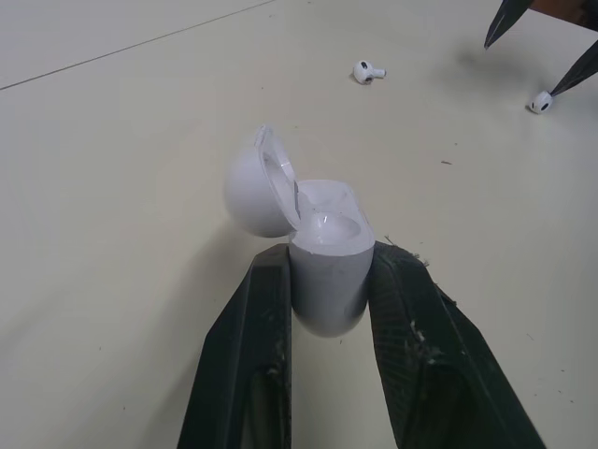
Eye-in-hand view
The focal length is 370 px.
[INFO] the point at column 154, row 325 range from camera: 131 mm
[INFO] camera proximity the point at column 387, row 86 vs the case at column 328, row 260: the case at column 328, row 260
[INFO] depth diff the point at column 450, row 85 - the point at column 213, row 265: 171 mm
